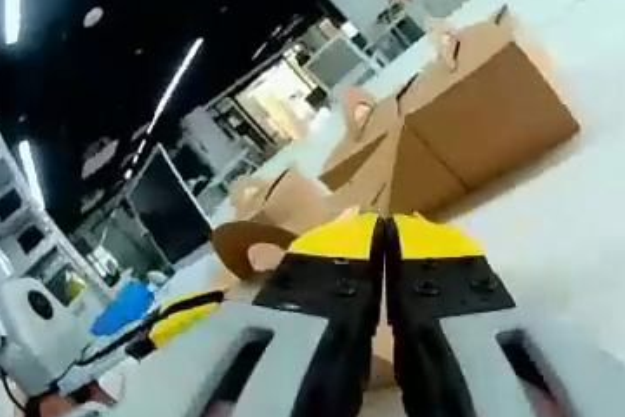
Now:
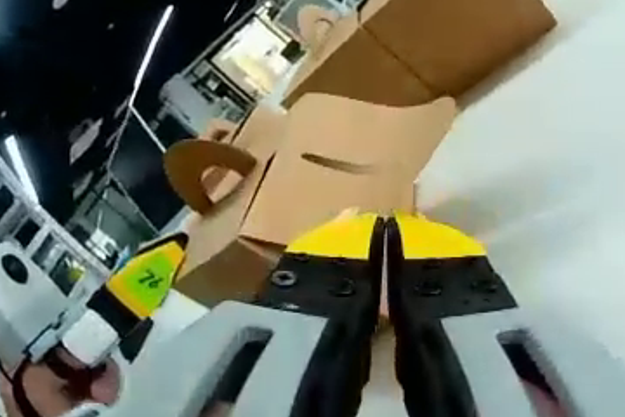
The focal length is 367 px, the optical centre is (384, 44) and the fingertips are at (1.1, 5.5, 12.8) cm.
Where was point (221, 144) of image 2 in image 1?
[267, 222]
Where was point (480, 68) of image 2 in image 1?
[505, 164]
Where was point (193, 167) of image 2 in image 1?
[240, 241]
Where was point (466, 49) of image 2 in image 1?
[495, 146]
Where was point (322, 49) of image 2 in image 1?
[362, 133]
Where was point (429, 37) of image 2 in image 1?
[462, 132]
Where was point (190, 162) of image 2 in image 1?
[237, 236]
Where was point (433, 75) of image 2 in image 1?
[462, 167]
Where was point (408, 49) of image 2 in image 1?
[442, 141]
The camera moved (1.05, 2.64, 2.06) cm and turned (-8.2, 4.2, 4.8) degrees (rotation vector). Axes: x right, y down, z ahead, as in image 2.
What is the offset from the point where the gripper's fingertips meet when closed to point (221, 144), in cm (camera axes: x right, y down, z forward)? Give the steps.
Match in image 1: (267, 222)
Lens distortion: too large to triangulate
Depth: about 16.4 cm
Right of the camera: about -8.0 cm
Down from the camera: about 4.9 cm
Offset = (right, down, depth) - fingertips = (-8.0, 4.9, 16.4) - (1.1, 5.5, 12.8) = (-9.1, -0.6, 3.6) cm
Would the fingertips close on that exact spot? no
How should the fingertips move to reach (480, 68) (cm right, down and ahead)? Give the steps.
Match in image 1: (505, 164)
Lens distortion: too large to triangulate
Depth: about 23.5 cm
Right of the camera: about 6.3 cm
Down from the camera: about 1.6 cm
Offset = (right, down, depth) - fingertips = (6.3, 1.6, 23.5) - (1.1, 5.5, 12.8) = (5.2, -3.9, 10.7) cm
Would the fingertips close on that exact spot? no
